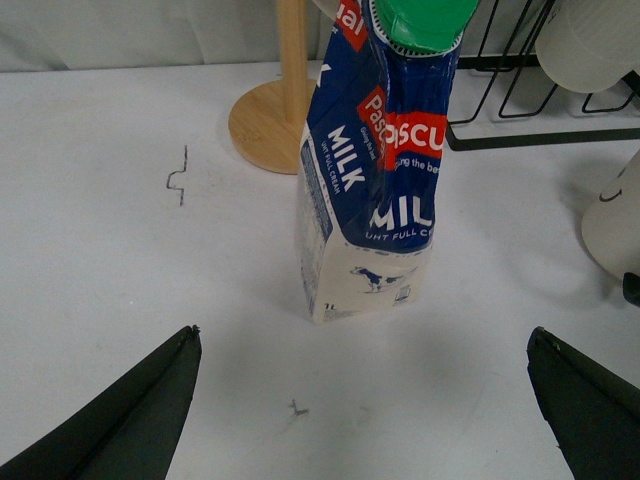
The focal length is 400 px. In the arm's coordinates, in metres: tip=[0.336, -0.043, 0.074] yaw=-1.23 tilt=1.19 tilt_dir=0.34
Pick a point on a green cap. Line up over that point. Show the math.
Green cap: at (423, 25)
Where the gripper would land: (327, 454)
Error right in the picture ≈ 0.018 m
Error up in the picture ≈ 0.073 m
Picture right, in the arm's axes = (cos(yaw), sin(yaw)) = (cos(-1.23), sin(-1.23)) = (0.334, -0.942)
Picture up, in the arm's axes = (-sin(yaw), cos(yaw)) = (0.942, 0.334)
Move = error right × picture right + error up × picture up = 0.018 × (0.334, -0.942) + 0.073 × (0.942, 0.334) = (0.075, 0.007) m
New position = tip + move = (0.336, -0.043) + (0.075, 0.007) = (0.411, -0.036) m
Distance to move = √(0.075² + 0.007²) = 0.075 m
Lined up already (within 0.02 m)? 0.075 ≥ 0.02, so no
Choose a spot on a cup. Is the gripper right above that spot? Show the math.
Cup: at (587, 44)
Where the gripper would land: (327, 454)
Error right in the picture ≈ 0.183 m
Error up in the picture ≈ 0.247 m
Picture right, in the arm's axes = (cos(yaw), sin(yaw)) = (cos(-1.23), sin(-1.23)) = (0.334, -0.942)
Picture up, in the arm's axes = (-sin(yaw), cos(yaw)) = (0.942, 0.334)
Move = error right × picture right + error up × picture up = 0.183 × (0.334, -0.942) + 0.247 × (0.942, 0.334) = (0.294, -0.090) m
New position = tip + move = (0.336, -0.043) + (0.294, -0.090) = (0.630, -0.133) m
Distance to move = √(0.294² + (-0.090)²) = 0.307 m
Lined up (within 0.02 m)? 0.307 ≥ 0.02, so no
